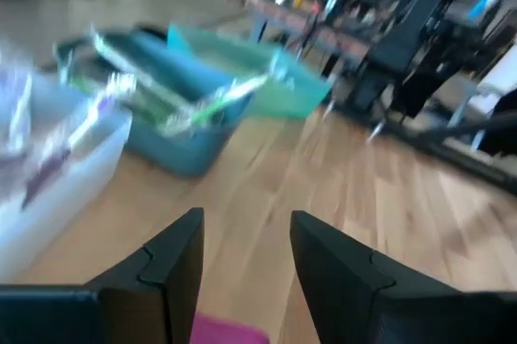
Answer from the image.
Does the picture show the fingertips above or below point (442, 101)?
below

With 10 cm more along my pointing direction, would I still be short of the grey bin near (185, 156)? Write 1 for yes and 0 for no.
1

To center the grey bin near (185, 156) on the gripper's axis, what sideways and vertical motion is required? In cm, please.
4.6 to the left, 3.4 down

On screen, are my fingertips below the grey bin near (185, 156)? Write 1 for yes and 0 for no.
1

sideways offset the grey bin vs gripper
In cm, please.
4.6 to the left

